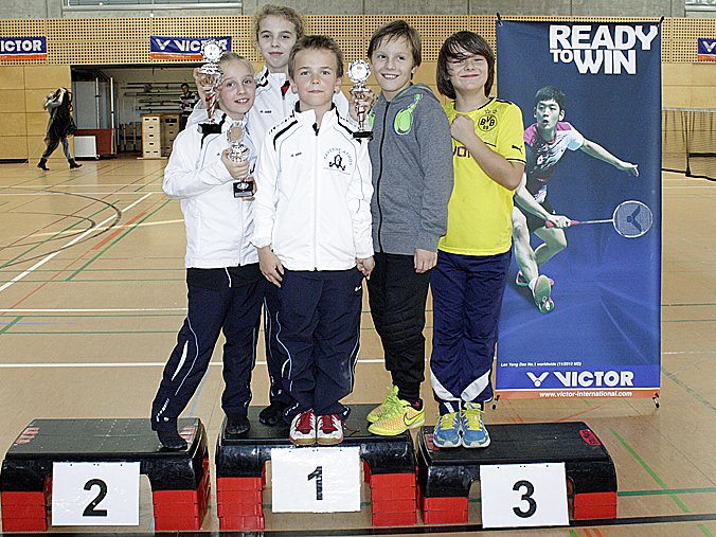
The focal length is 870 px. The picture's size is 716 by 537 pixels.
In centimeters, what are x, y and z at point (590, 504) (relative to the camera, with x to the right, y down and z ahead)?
(77, 79, 289)

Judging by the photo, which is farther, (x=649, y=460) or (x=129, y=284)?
(x=129, y=284)

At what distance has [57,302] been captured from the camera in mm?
6248

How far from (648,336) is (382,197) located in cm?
161

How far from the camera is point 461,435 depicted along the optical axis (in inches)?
119

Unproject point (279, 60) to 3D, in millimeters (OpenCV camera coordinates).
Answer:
(-291, -765, 3214)

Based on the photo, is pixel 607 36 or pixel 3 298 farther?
pixel 3 298

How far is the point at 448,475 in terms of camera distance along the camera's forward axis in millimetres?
2874

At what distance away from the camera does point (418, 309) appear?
306cm

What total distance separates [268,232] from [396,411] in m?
0.80

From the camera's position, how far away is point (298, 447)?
289 cm

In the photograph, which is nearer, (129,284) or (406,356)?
(406,356)

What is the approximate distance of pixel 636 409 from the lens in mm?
3954

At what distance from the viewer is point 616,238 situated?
386cm

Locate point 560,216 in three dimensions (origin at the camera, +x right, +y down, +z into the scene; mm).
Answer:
(891, -228, 3812)

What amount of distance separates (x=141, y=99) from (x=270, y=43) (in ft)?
70.8

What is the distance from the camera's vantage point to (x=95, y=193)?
44.3ft

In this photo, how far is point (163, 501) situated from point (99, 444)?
1.01ft

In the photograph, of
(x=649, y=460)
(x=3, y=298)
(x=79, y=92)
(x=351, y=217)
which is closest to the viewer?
(x=351, y=217)

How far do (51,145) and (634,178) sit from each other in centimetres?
1626

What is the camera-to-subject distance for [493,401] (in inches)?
156

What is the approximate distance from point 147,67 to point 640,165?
19.7m

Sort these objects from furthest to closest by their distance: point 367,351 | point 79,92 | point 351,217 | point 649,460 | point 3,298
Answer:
point 79,92
point 3,298
point 367,351
point 649,460
point 351,217
